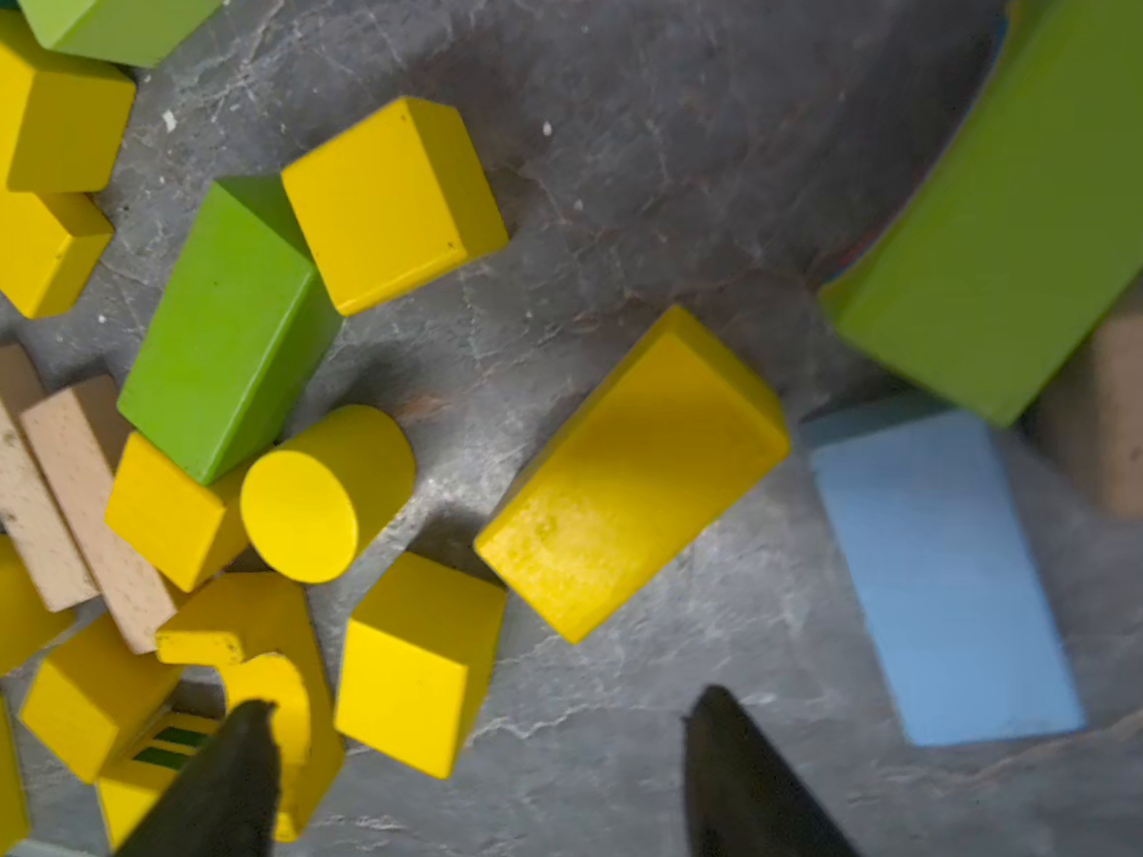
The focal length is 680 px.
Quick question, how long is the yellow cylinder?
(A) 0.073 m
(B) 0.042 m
B
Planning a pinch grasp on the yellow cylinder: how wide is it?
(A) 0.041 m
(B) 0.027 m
B
